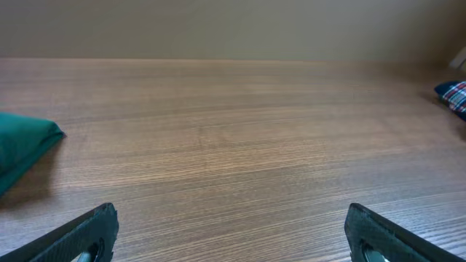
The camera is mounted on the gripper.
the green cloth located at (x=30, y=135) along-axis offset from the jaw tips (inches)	7
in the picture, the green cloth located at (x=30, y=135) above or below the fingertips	above
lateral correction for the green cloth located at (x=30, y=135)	left
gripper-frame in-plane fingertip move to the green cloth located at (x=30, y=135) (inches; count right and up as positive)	(-10, -2)
